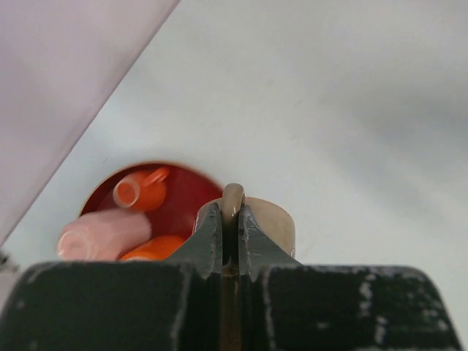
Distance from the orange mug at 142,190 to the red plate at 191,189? Looks like 2.8 inches.
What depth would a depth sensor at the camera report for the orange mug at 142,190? 15.4 inches from the camera.
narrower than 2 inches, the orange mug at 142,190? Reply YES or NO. NO
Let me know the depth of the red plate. I'd estimate 16.8 inches.
